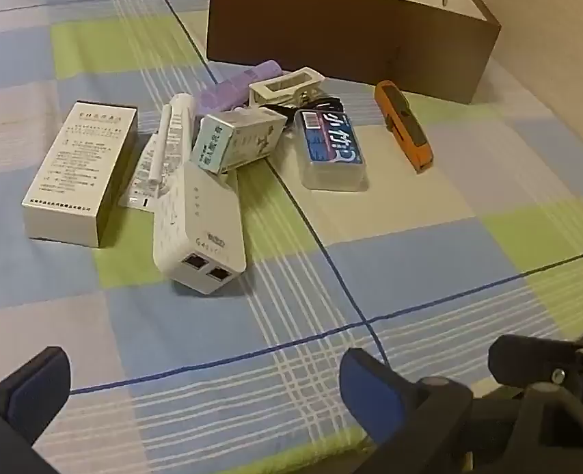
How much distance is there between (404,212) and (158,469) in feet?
1.00

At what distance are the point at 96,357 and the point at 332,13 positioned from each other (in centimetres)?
42.8

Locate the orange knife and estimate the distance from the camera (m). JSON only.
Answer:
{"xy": [404, 125], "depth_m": 0.521}

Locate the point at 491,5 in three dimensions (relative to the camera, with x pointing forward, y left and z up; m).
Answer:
(0.713, -0.334, 0.362)

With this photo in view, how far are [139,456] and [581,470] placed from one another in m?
0.27

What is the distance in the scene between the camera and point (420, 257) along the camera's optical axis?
426mm

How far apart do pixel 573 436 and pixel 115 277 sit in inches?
12.84

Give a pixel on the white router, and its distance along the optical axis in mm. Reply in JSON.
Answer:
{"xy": [197, 234], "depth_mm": 327}

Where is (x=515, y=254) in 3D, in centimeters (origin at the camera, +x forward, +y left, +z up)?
(45.2, -21.4, -1.7)

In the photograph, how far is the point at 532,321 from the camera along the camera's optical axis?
1.324 ft

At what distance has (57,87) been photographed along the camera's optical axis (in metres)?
0.49

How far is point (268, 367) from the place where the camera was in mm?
331

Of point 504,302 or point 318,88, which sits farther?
point 318,88

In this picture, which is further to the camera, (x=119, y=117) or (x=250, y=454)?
(x=119, y=117)

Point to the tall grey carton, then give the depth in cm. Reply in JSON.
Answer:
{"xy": [81, 172], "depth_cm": 36.5}

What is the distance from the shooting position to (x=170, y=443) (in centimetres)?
28.3

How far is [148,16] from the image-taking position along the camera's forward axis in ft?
2.06

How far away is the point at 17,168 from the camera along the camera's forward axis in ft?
1.32

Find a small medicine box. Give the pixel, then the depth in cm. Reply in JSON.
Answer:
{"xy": [237, 141], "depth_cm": 37.4}

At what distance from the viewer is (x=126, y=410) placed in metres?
0.29

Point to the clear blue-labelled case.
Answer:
[333, 152]

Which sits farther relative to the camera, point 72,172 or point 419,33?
point 419,33

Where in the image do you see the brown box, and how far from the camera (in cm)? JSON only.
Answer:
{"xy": [350, 26], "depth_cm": 53.6}
